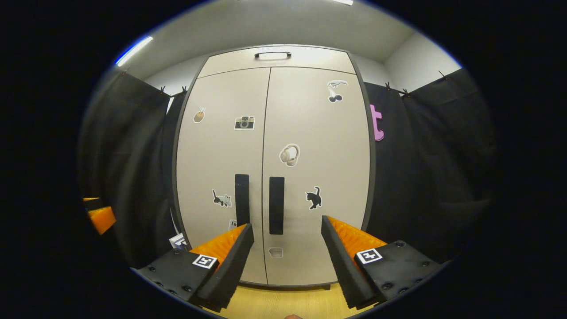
The photo places the spot at pixel <368, 164> at a depth of 31.3 cm.
The spot at pixel <201, 216> sits 32.6 cm from the camera.
The distance between the lens and the spot at pixel <343, 195> is 31.6 cm.
The distance separating the spot at pixel <343, 195> and the spot at pixel <235, 75> is roughly 49.8 cm.
The spot at pixel <313, 133> appears at a camera distance of 32.6 cm.
The estimated depth of the spot at pixel <252, 178> from the camera is 32.8 cm.
The distance between the lens and the spot at pixel <265, 86> is 34.0 cm.
